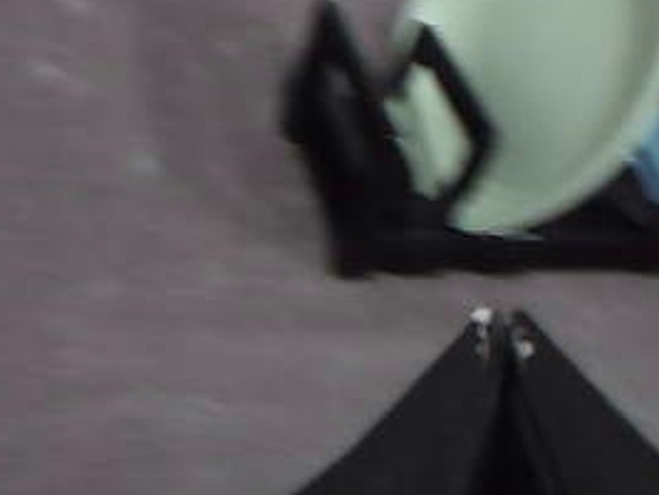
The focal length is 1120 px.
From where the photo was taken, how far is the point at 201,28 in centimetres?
65.2

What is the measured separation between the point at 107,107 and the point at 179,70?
5.8cm

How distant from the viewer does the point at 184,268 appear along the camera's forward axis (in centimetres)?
49.3

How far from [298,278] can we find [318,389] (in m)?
0.066

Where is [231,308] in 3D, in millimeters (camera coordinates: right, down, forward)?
(-39, 24, 481)

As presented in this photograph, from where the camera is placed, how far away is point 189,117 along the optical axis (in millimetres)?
579

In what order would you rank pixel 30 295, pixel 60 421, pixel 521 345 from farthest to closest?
pixel 30 295 → pixel 60 421 → pixel 521 345

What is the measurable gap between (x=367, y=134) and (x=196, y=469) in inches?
7.33

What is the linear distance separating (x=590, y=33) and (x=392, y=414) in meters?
0.453

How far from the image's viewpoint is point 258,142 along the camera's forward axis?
58.1 cm

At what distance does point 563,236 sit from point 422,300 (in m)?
0.086

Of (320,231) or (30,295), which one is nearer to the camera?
(30,295)

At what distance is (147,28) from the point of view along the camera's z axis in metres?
0.635

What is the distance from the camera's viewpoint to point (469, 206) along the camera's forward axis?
533 millimetres

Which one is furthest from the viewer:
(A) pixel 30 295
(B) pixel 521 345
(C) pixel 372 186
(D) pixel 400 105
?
(D) pixel 400 105

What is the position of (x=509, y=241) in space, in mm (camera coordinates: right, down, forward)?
(86, -2, 538)

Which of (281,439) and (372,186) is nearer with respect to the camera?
(281,439)

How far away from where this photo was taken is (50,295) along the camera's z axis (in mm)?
462

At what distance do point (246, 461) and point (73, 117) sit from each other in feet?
0.690

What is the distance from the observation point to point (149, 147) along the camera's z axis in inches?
21.74

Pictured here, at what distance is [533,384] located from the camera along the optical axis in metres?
0.110

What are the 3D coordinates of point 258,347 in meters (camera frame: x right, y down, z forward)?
(-0.027, 0.040, 0.468)

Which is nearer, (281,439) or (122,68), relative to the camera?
(281,439)
